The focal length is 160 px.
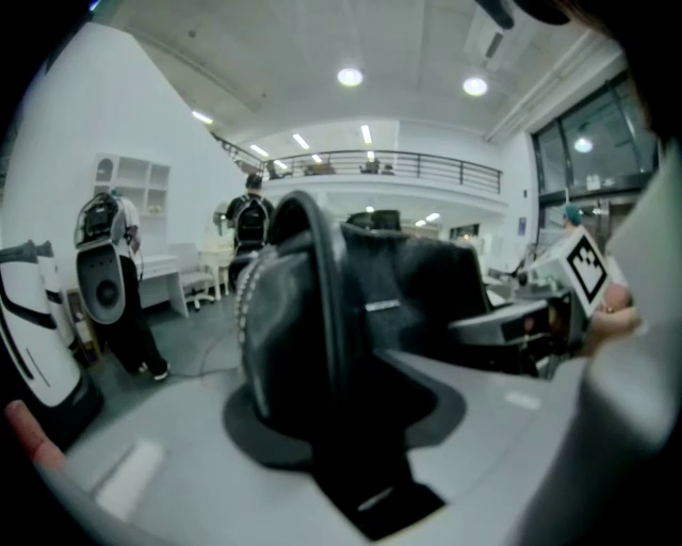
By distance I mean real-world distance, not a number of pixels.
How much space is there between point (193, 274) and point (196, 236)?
22.69 inches

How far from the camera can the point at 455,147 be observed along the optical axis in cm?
370.6

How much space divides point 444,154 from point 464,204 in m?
2.06

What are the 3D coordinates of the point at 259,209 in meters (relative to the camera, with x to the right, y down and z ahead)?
(-0.798, -0.610, 1.395)

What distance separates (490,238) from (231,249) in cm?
625.5

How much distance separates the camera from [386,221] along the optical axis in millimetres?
687

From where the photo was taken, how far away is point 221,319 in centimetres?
161.0

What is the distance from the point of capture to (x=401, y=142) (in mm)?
4190

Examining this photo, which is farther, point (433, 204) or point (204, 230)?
point (433, 204)

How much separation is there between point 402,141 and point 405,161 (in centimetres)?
123.1

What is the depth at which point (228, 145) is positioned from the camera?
128.90 inches

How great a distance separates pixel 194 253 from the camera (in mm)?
1904

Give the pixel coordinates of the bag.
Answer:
(320, 332)

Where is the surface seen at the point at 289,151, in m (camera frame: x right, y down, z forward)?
(-2.585, -5.910, 6.582)

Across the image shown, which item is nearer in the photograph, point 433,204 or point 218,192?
point 218,192

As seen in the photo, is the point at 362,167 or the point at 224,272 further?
the point at 362,167

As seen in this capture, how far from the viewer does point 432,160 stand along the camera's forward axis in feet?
11.79

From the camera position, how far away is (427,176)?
12.266 feet
